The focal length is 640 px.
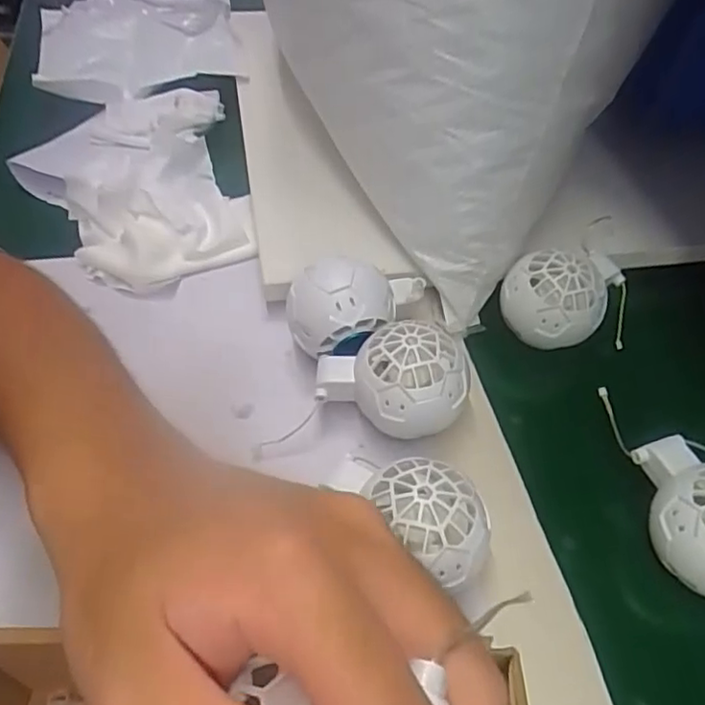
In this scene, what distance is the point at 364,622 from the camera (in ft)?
0.43

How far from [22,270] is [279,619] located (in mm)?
254

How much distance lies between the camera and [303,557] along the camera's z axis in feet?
0.44

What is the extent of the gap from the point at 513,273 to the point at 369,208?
10.7cm

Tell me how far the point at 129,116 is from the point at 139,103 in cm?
1.9

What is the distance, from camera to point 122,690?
5.35 inches

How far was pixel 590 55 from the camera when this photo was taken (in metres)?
0.35

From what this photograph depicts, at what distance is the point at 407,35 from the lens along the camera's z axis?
344 millimetres

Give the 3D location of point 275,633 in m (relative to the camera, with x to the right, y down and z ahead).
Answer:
(-0.016, 0.057, 0.129)

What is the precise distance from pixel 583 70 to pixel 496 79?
50mm

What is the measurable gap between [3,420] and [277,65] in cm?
39.0

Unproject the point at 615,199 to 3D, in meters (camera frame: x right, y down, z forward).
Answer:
(0.175, -0.103, 0.427)

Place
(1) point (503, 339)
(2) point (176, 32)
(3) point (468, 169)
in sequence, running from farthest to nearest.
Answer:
1. (2) point (176, 32)
2. (1) point (503, 339)
3. (3) point (468, 169)

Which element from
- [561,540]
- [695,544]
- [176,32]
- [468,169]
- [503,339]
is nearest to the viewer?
[695,544]

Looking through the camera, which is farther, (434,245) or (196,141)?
(196,141)

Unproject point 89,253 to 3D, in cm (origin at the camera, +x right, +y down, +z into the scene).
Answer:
(-18.2, -6.8, 43.9)

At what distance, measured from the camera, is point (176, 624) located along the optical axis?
138mm

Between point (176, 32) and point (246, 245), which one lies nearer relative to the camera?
point (246, 245)

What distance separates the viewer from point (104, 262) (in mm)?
438

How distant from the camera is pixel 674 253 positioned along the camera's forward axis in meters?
0.45

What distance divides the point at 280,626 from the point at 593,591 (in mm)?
248

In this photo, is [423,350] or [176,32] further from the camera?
[176,32]

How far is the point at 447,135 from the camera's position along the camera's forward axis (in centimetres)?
36.2
